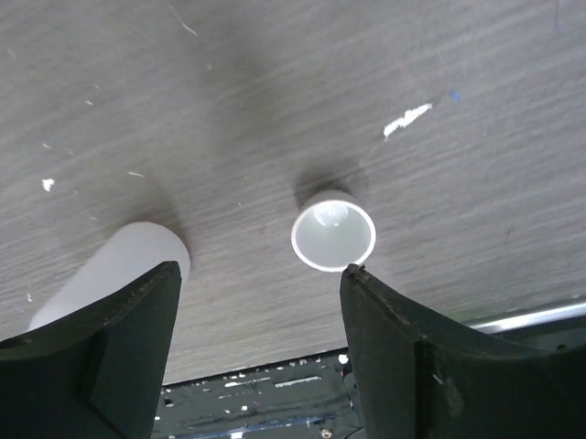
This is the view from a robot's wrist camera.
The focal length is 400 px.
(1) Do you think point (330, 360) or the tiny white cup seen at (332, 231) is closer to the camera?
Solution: The tiny white cup seen at (332, 231), it seems.
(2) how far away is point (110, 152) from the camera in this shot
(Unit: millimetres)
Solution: 246 mm, roughly.
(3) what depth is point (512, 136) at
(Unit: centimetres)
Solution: 23.2 cm from the camera.
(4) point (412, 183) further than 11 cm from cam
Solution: Yes
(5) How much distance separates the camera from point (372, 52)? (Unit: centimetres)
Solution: It's roughly 21.6 cm from the lens.
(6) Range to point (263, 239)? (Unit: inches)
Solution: Depth: 10.5 in.
